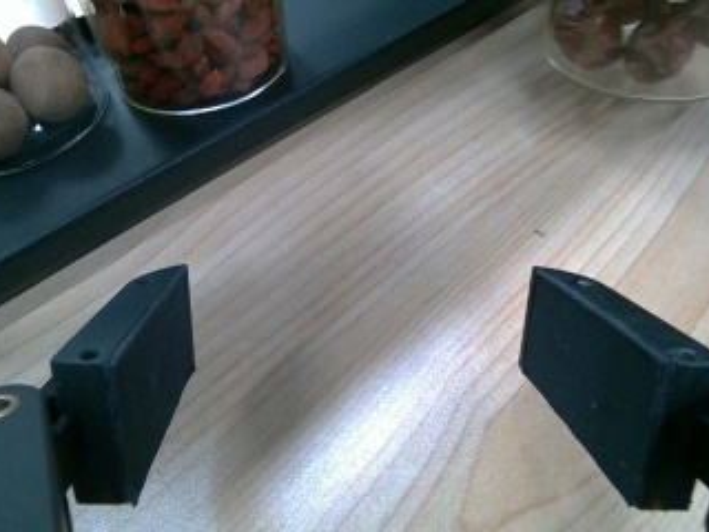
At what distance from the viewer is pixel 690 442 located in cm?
6.1

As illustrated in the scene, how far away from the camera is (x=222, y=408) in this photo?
0.378ft

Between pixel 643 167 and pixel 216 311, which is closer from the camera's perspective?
pixel 216 311

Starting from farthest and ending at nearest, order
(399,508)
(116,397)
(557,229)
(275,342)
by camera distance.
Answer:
(557,229) > (275,342) > (399,508) > (116,397)

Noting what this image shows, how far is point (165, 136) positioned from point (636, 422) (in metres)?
0.148

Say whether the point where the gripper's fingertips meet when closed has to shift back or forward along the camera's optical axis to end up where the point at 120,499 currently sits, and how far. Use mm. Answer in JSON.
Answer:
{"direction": "back", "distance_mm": 55}

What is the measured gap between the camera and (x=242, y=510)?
0.334 feet

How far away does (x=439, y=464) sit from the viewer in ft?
0.355

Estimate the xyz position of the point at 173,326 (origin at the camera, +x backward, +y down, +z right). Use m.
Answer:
(-0.080, 0.010, -0.031)

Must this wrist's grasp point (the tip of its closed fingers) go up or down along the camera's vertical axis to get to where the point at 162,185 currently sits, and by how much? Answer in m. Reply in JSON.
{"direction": "up", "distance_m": 0.033}

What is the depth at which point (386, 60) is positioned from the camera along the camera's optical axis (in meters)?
0.186

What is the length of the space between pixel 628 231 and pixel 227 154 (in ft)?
0.413

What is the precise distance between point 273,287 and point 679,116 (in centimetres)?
15.6

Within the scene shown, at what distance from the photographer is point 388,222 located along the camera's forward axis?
0.151 m

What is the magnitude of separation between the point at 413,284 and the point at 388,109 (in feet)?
0.264

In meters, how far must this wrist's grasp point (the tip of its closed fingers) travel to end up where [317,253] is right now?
0.034

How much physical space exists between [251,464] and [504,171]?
0.393ft

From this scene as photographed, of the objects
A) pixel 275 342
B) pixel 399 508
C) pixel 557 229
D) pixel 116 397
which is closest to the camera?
pixel 116 397

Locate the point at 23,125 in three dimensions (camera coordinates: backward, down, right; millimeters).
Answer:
(-137, -43, -100)

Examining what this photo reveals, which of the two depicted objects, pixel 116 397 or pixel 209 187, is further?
pixel 209 187

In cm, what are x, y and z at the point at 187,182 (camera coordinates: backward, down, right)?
(-15.2, -2.7, -5.4)

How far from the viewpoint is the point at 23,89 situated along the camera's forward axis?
0.133 metres

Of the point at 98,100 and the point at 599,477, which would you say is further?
the point at 98,100

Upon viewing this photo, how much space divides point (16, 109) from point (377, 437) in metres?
0.138

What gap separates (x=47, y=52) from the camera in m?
0.133

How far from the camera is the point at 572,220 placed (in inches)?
5.94

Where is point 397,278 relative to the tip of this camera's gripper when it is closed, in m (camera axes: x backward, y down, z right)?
(-0.024, -0.004, 0.012)
